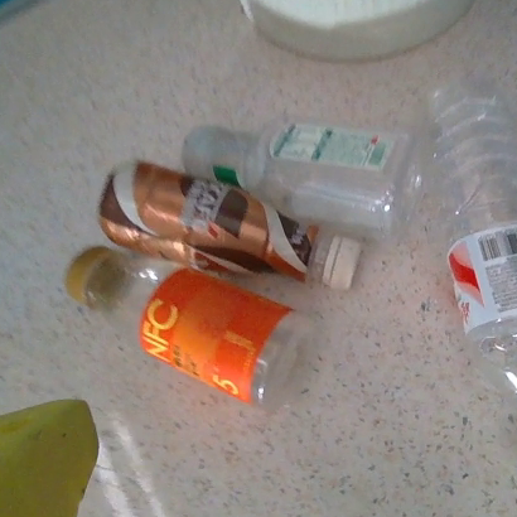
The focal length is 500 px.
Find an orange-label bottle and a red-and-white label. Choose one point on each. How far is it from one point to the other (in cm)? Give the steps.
Orange-label bottle: at (207, 327), depth ~ 26.5 cm
Red-and-white label: at (510, 270), depth ~ 25.8 cm
Difference across the image ~ 16.3 cm
Depth difference = 26.5 - 25.8 = 0.7 cm
Total distance = sqrt(difference across the image**2 + depth difference**2) = sqrt(16.3**2 + 0.7**2) = 16.3 cm
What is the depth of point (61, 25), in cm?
45.9
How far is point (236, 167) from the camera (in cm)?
33.1
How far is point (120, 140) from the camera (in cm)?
39.8
